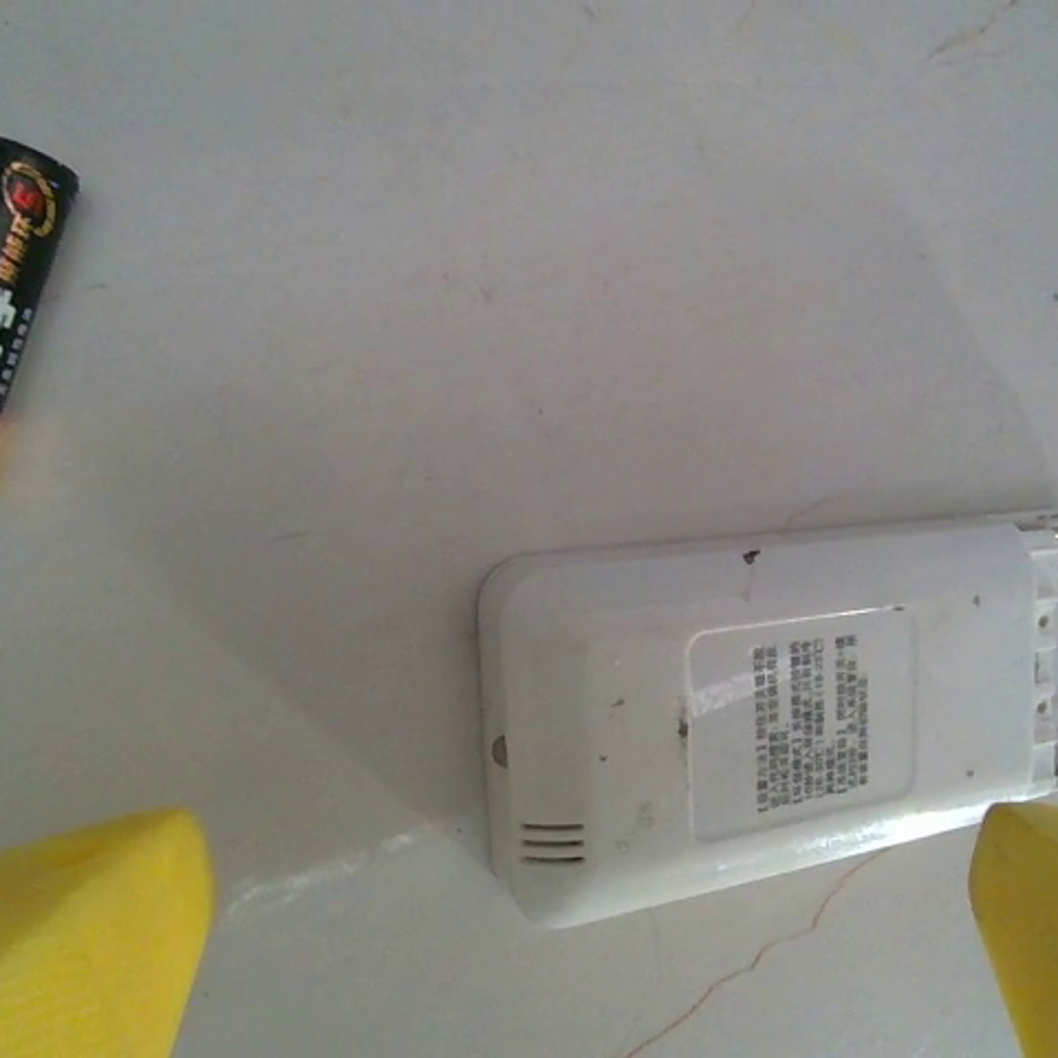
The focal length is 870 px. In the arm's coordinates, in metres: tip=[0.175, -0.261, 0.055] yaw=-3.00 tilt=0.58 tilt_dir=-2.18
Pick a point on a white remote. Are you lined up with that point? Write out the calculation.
White remote: pixel (796, 715)
Where the gripper would land: (502, 772)
Error right in the image: about 0.043 m
Error up in the image: about 0.005 m
Image right, in the arm's axes = (cos(yaw), sin(yaw)) = (cos(-3.00), sin(-3.00)) = (-0.990, -0.141)
Image up, in the arm's axes = (-sin(yaw), cos(yaw)) = (0.141, -0.990)
Move = error right * image right + error up * image up = 0.043 * (-0.990, -0.141) + 0.005 * (0.141, -0.990) = (-0.042, -0.011) m
New position = tip + move = (0.175, -0.261) + (-0.042, -0.011) = (0.133, -0.272) m
Distance to move = sqrt((-0.042)^2 + (-0.011)^2) = 0.043 m
Lined up (within 0.02 m)? 0.043 >= 0.02, so no
